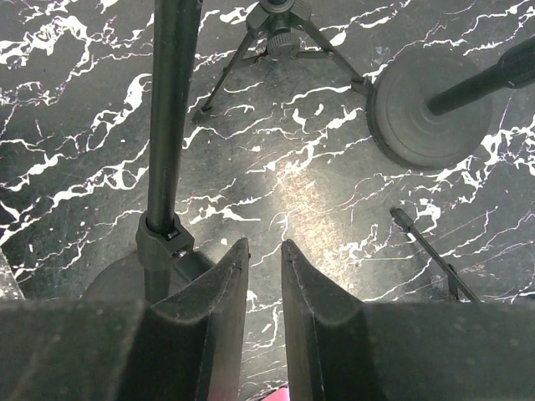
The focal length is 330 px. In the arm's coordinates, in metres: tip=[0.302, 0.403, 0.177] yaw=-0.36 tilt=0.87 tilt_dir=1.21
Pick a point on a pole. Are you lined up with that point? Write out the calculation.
Pole: at (177, 17)
Where the gripper would land if lowered straight down: (265, 225)
Gap right in the image: about -0.023 m
Gap up in the image: about 0.067 m
Image right, in the arm's axes = (cos(yaw), sin(yaw)) = (cos(-0.36), sin(-0.36)) = (0.936, -0.352)
Image up, in the arm's axes = (-sin(yaw), cos(yaw)) = (0.352, 0.936)
Move = gap right * image right + gap up * image up = -0.023 * (0.936, -0.352) + 0.067 * (0.352, 0.936) = (0.002, 0.071) m
New position = tip + move = (0.302, 0.403) + (0.002, 0.071) = (0.304, 0.474) m
Distance to move = sqrt(0.002^2 + 0.071^2) = 0.071 m
Lined up (within 0.02 m)? 0.071 >= 0.02, so no
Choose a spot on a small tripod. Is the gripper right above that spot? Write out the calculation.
Small tripod: at (273, 18)
Where the gripper would land if lowered straight down: (265, 225)
Gap right in the image: about 0.004 m
Gap up in the image: about 0.136 m
Image right, in the arm's axes = (cos(yaw), sin(yaw)) = (cos(-0.36), sin(-0.36)) = (0.936, -0.352)
Image up, in the arm's axes = (-sin(yaw), cos(yaw)) = (0.352, 0.936)
Move = gap right * image right + gap up * image up = 0.004 * (0.936, -0.352) + 0.136 * (0.352, 0.936) = (0.052, 0.126) m
New position = tip + move = (0.302, 0.403) + (0.052, 0.126) = (0.354, 0.529) m
Distance to move = sqrt(0.052^2 + 0.126^2) = 0.136 m
Lined up (within 0.02 m)? 0.136 >= 0.02, so no
